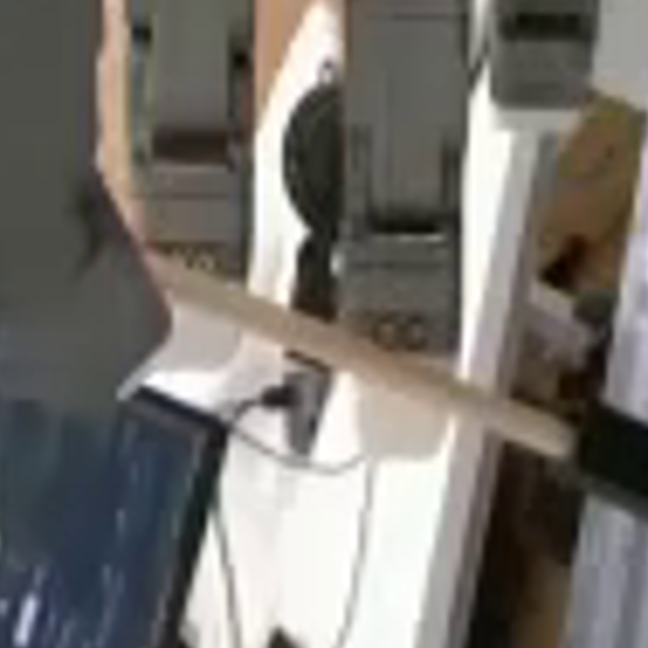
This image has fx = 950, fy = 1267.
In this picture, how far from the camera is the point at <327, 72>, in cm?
Around 102.5 cm.
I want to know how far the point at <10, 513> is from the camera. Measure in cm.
Depth: 85.3 cm.
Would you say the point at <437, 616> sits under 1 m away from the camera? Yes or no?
Yes
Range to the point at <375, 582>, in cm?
It's 62.2 cm away.
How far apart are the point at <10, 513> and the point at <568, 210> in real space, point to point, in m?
I get 1.477 m.
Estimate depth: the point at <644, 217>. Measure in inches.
Roughly 10.4 in.
